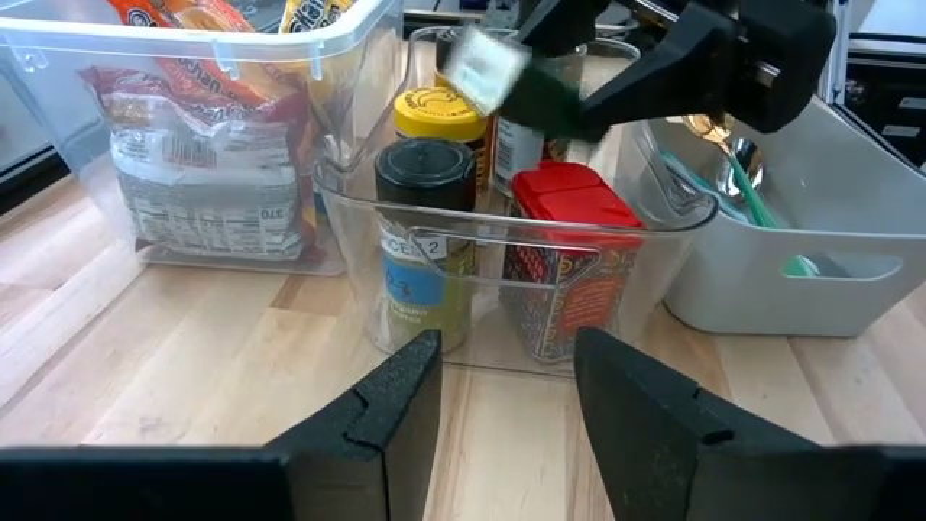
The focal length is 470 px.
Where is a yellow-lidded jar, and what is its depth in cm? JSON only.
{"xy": [439, 117], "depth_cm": 23.2}
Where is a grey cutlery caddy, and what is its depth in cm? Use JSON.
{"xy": [810, 248], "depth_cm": 22.1}
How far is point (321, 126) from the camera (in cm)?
23.4
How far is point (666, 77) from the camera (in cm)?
20.4
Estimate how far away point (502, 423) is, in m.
0.224
